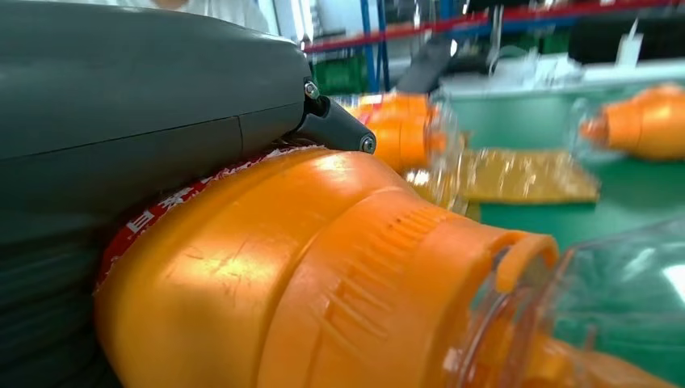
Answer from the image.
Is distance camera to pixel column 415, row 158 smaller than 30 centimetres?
no

